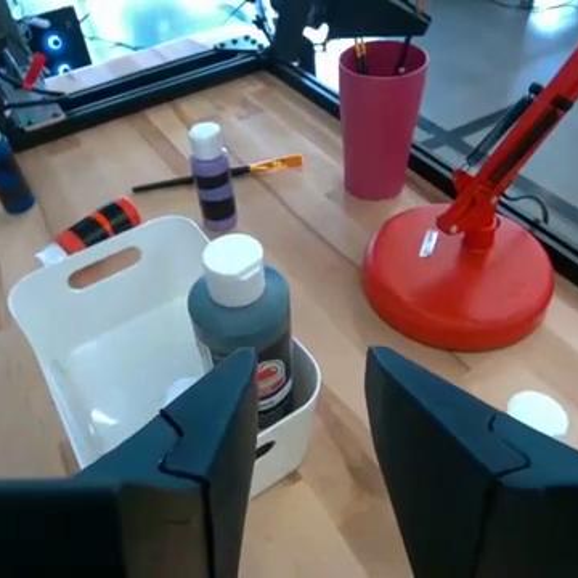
Input: what depth is the purple bottle at
A rough figure will do.
Output: 45 centimeters
Input: Is the arm lined up on the purple bottle, give or take 3 centimeters? Answer yes or no.
Output: no
